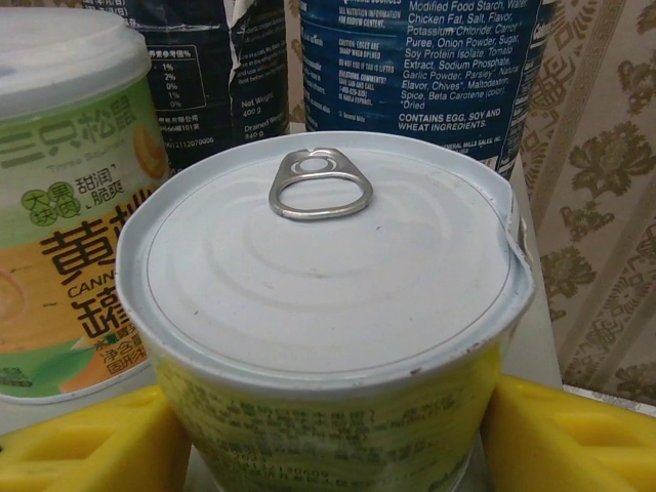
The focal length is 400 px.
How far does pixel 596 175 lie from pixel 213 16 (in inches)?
14.69

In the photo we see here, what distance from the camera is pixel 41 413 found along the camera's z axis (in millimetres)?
110

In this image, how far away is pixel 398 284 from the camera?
60 mm

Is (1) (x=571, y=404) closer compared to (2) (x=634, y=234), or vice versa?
(1) (x=571, y=404)

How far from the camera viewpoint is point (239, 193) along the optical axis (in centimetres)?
8.2

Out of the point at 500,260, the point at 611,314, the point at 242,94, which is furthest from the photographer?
the point at 611,314

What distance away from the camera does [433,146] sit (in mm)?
90

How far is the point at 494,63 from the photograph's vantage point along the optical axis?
11.2 cm

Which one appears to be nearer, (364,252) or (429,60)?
(364,252)

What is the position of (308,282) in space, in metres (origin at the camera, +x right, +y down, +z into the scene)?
(-0.004, 0.006, 0.062)

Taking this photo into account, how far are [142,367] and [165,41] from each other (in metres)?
0.105

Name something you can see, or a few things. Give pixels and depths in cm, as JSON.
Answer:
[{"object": "short yellow-labelled can", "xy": [323, 256], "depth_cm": 6.6}]

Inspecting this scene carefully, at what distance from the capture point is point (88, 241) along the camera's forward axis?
0.304ft

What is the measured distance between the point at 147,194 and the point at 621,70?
0.376 m

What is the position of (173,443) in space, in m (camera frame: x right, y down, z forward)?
(-0.033, 0.041, 0.083)

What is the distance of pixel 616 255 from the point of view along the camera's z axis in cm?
40.9

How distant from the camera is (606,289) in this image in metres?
0.435

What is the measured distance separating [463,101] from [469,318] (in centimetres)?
8.3
